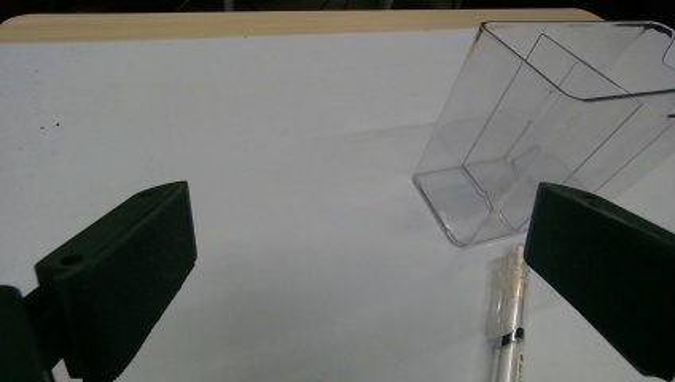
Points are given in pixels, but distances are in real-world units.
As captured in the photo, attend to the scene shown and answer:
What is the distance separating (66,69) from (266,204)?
0.18 m

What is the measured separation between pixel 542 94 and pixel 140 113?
9.14 inches

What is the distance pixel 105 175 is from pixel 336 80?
7.22 inches

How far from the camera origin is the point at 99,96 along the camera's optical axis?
0.23m

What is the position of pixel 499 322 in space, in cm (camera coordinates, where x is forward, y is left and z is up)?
(17.3, -8.2, -6.7)

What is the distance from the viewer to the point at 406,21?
15.34 inches

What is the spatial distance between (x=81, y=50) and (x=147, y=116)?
0.10 metres

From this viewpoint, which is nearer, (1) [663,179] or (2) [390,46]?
(1) [663,179]

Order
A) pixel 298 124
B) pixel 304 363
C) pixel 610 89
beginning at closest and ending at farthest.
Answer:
pixel 304 363 < pixel 610 89 < pixel 298 124

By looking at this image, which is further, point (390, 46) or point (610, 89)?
point (390, 46)

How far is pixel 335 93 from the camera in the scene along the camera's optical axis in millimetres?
277

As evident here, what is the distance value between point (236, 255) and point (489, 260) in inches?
5.51

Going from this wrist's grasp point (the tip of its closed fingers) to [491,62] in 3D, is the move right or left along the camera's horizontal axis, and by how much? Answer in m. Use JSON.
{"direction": "right", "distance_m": 0.062}

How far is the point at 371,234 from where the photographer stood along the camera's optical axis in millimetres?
195

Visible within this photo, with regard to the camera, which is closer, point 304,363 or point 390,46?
point 304,363

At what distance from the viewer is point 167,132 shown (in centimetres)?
22.1

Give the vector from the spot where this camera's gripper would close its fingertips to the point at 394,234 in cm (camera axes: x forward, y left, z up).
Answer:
(8.5, -2.3, -1.9)

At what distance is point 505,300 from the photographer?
0.595ft

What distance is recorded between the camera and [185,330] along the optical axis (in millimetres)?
148

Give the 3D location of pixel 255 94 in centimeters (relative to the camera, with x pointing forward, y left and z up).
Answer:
(26.0, 6.1, 7.2)

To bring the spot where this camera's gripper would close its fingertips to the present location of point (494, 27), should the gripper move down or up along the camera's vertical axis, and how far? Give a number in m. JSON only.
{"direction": "up", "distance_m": 0.086}

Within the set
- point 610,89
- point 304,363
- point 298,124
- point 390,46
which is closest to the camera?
point 304,363

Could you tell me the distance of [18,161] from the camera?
0.19m

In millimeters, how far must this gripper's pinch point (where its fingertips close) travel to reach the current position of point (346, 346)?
76

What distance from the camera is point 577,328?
0.581ft

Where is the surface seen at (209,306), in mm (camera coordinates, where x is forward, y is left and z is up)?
(156, 57, -53)

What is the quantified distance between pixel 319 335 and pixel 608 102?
0.504 ft
